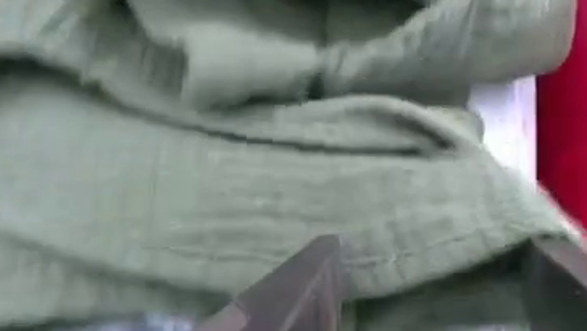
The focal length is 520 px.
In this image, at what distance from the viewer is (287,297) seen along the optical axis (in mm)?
74

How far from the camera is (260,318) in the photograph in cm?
6.8

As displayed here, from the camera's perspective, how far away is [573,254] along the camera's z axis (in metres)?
0.083

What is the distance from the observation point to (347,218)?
114 mm

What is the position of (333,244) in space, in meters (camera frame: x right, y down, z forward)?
(0.008, 0.015, 0.096)

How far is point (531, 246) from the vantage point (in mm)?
91

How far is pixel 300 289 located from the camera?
0.250ft

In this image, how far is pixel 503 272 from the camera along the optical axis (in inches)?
3.96

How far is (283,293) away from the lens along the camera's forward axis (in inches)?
2.97

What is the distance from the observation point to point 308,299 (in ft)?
0.246
